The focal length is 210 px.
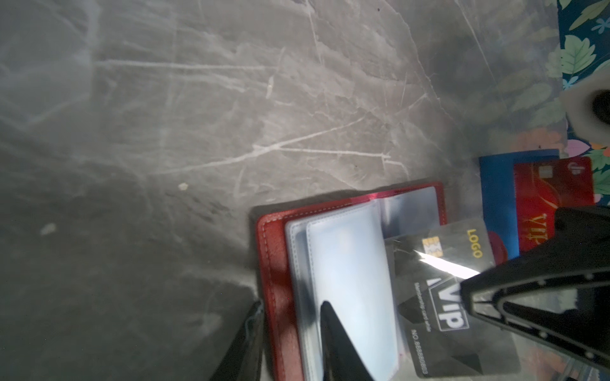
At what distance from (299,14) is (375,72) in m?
0.061

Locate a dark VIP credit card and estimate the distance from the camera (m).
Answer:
(439, 297), 0.122 m

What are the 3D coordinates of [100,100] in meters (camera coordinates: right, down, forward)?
(-0.067, -0.029, 0.072)

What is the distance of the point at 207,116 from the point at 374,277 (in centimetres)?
11.8

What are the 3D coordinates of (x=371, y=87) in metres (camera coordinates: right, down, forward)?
(0.049, -0.064, 0.141)

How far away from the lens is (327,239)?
0.357 feet

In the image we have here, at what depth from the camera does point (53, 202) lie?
66mm

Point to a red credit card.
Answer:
(554, 197)

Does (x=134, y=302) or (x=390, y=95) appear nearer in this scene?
(x=134, y=302)

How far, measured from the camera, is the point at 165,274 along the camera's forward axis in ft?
0.259

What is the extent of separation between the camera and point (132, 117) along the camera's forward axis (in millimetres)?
77

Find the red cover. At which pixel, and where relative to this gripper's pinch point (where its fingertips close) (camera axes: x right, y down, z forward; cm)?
(273, 257), offset (-1.1, -2.2, 0.2)

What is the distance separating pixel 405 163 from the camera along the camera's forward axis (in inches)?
6.11

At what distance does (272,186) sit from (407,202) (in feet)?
0.335

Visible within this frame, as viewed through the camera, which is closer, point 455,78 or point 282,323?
point 282,323

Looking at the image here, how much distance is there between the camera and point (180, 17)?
86mm

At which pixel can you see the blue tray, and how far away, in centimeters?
[498, 197], 21.1 centimeters

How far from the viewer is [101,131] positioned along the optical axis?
7.2cm

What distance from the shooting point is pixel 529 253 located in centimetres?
10.8

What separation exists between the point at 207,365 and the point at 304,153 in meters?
0.096

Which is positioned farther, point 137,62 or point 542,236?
point 542,236
